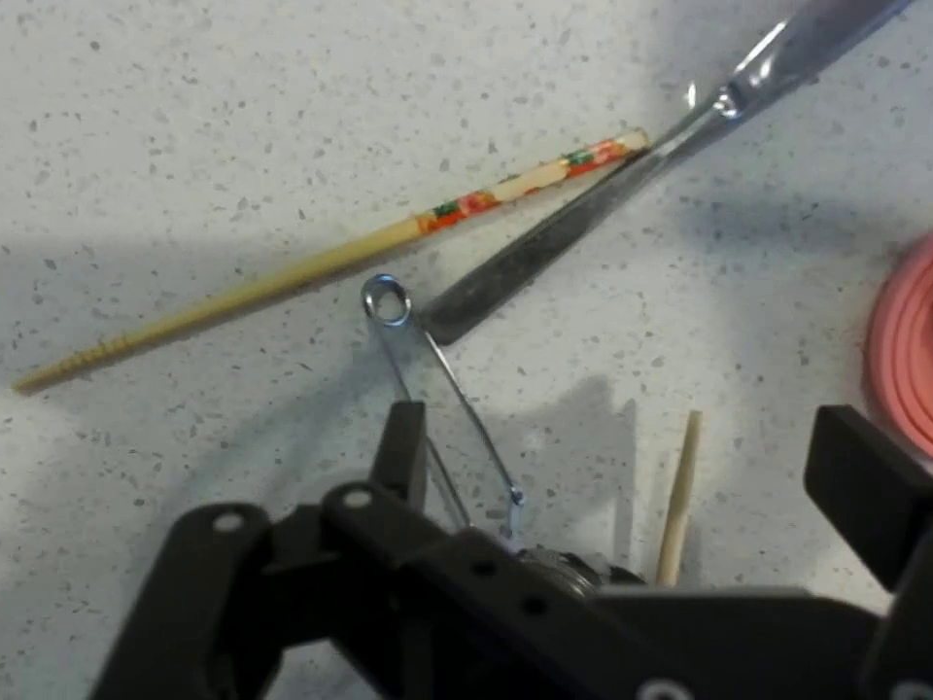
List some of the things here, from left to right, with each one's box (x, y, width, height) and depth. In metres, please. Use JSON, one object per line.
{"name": "metal wire utensil", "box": [362, 274, 164, 275], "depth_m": 0.249}
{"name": "silver table knife", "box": [421, 0, 491, 345], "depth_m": 0.224}
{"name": "wooden chopstick", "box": [656, 410, 46, 176], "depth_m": 0.241}

